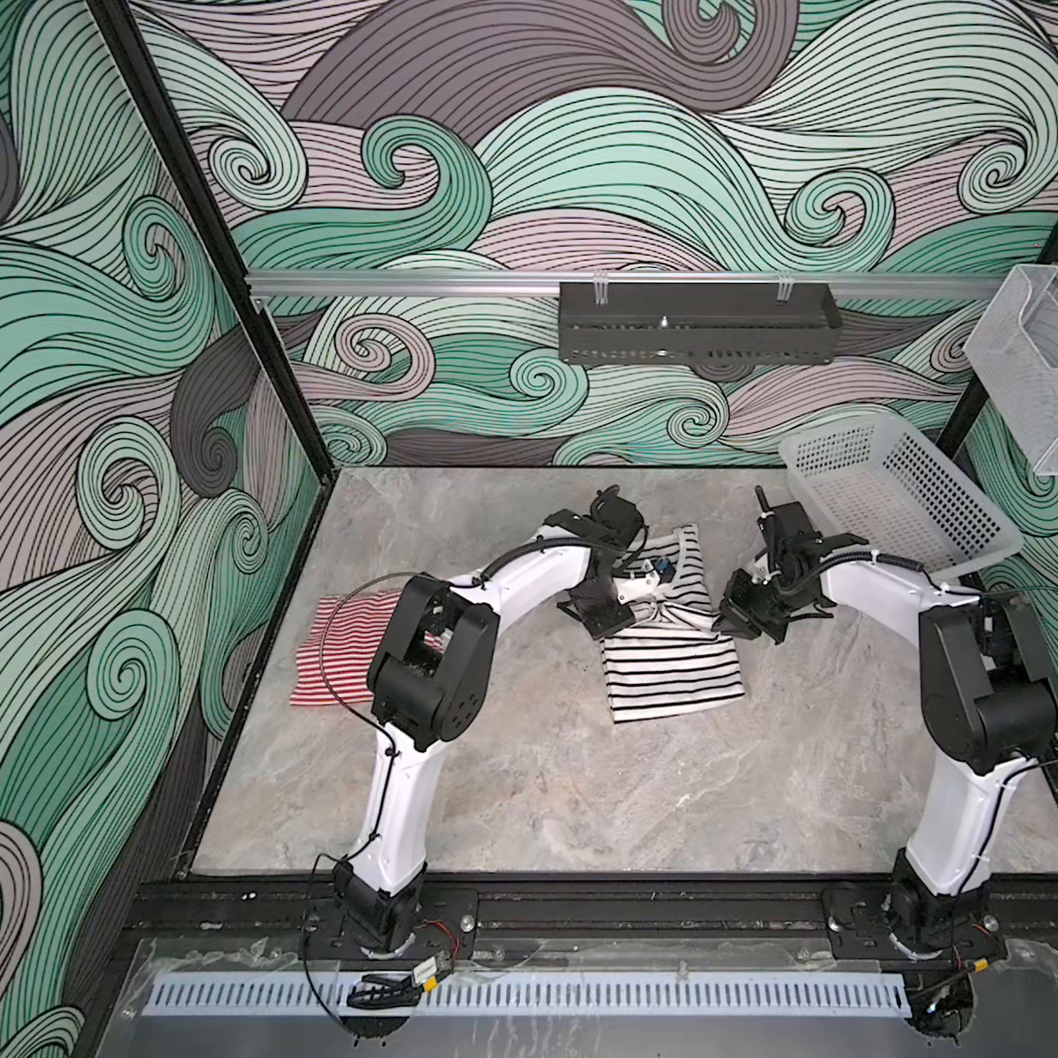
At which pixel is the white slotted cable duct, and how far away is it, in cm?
(300, 996), 70.8 cm
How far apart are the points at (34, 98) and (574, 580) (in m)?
0.726
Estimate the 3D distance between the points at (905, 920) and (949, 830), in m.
0.145
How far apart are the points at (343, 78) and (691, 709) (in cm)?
92.8
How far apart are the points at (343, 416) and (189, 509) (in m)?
0.370
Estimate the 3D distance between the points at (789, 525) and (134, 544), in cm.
80.7
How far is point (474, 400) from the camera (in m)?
1.164
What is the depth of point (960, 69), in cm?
76.8
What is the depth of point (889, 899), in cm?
68.7
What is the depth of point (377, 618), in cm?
98.8
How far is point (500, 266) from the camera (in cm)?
96.7
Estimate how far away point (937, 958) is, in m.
0.723
